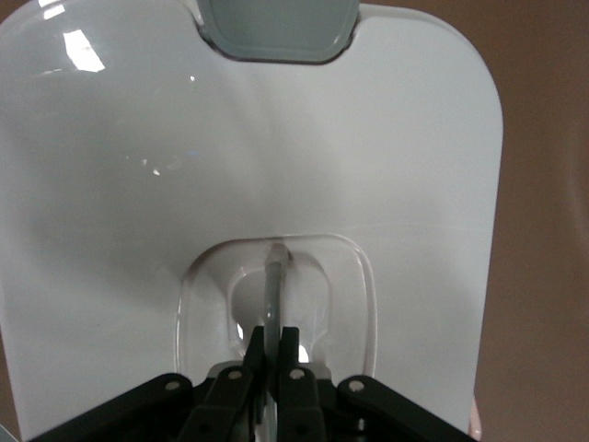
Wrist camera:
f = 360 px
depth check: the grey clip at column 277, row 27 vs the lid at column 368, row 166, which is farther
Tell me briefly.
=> Looks like the lid.
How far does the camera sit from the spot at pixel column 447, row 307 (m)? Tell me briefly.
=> The camera is 0.243 m from the spot at pixel column 447, row 307.
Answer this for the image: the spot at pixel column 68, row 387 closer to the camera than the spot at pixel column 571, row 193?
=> Yes.
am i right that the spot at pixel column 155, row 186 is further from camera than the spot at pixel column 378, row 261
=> No.
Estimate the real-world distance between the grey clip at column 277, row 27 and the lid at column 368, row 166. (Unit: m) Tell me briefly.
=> Around 0.091 m.
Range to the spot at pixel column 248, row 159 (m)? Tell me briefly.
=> Roughly 0.200 m from the viewpoint.
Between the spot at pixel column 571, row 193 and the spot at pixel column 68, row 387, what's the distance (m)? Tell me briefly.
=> About 0.553 m, straight-line.
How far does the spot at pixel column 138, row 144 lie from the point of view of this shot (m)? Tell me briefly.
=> The spot at pixel column 138, row 144 sits about 0.188 m away.
